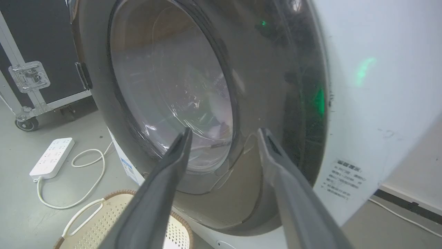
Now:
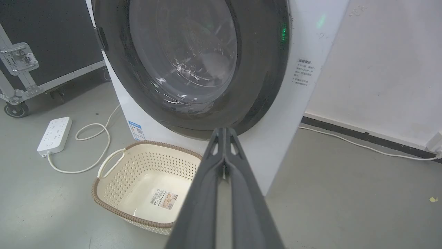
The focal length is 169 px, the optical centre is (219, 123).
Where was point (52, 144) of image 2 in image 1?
[46, 169]
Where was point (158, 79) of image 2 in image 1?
[146, 126]
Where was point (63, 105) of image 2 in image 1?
[72, 122]
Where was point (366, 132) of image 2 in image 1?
[412, 202]
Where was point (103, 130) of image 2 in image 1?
[100, 159]
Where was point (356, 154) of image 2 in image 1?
[397, 230]
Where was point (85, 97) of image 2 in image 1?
[95, 116]
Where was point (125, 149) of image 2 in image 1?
[104, 199]
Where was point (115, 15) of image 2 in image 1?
[97, 52]
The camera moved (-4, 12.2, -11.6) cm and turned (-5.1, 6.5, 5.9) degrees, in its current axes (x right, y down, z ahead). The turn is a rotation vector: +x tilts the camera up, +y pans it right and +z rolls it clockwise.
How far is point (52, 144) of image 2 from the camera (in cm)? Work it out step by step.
Same point in image 1: (46, 169)
Lens distortion: too large to triangulate
Depth by eye ≈ 72.6 cm
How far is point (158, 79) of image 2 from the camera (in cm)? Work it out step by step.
Same point in image 1: (146, 126)
Lens distortion: small
Corrected for the turn = (146, 126) rotated by (5.1, -6.5, -5.9) degrees = (122, 120)
Parallax in y = 120 - 79 = 41 px
Pixels from centre = 120 - 123 = -3 px
Depth = (focal length · move down - pixels from centre · move ahead) / parallax = (169 · 12.2 - (-3) · (-11.6)) / 41 = (2061.8 - 34.8) / 41 = 2027 / 41 = 49.4 cm
